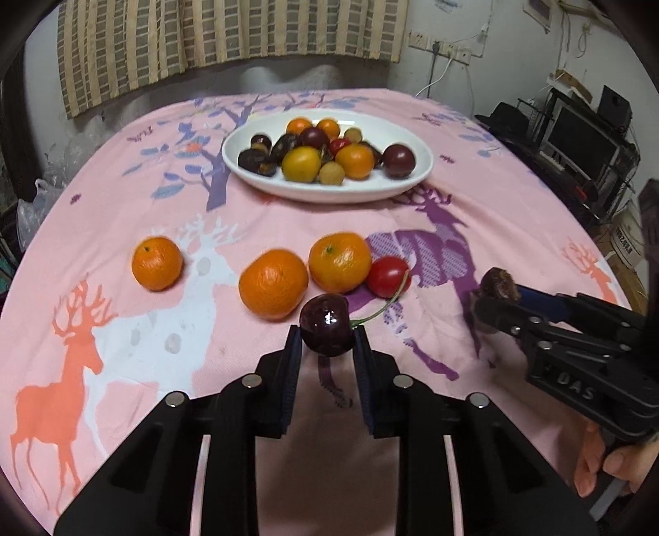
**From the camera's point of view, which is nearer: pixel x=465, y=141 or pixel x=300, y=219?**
pixel x=300, y=219

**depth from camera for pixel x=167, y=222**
21.6cm

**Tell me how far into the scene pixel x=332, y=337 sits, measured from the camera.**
11.0cm

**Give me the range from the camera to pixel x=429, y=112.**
49.2cm

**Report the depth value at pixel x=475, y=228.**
24.0cm

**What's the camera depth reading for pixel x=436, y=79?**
83.4cm

